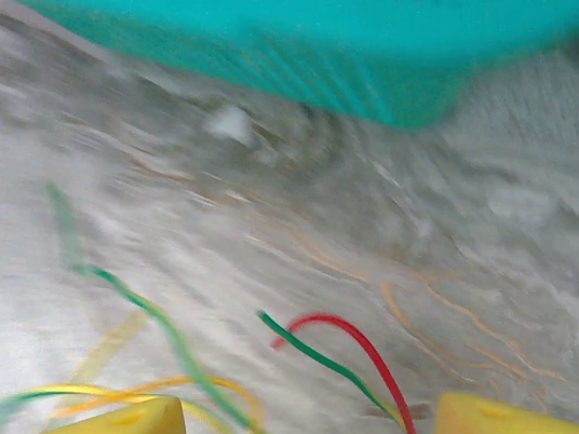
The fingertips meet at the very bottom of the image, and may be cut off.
axial distance tip to the teal basket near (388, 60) = 15 millimeters
horizontal and vertical fingertip correction for the teal basket = 14 millimeters to the right, 71 millimeters up
